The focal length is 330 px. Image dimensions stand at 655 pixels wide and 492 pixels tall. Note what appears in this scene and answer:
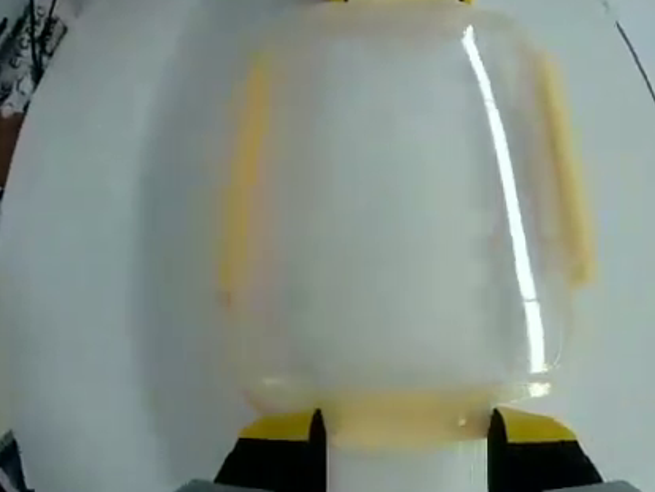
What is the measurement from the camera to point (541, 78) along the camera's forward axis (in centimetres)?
15.6

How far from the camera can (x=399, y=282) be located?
0.465ft

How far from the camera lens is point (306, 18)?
177 mm

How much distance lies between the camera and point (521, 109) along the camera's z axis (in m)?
0.153

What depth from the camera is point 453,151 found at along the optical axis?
0.151 m

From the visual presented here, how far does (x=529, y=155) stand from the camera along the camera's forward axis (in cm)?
14.7

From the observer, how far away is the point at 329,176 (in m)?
0.154

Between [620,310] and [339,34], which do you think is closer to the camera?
[620,310]

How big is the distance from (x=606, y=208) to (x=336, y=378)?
0.171 m

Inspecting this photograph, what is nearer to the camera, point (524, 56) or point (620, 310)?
point (620, 310)

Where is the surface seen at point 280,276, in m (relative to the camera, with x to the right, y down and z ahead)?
(-0.021, 0.013, 0.147)

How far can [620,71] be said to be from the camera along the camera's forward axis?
0.155m

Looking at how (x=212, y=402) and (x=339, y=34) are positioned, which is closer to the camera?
(x=212, y=402)

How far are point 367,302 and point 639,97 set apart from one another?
253 mm

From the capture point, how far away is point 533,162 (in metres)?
0.147

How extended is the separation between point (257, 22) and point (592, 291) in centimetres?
25.5

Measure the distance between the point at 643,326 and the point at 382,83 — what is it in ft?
0.672

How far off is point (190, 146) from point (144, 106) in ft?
0.183

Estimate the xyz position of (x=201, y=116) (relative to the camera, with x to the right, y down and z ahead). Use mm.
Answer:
(-73, -71, 168)

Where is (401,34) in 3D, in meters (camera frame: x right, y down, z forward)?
(0.036, -0.128, 0.168)

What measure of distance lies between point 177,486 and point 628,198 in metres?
0.307
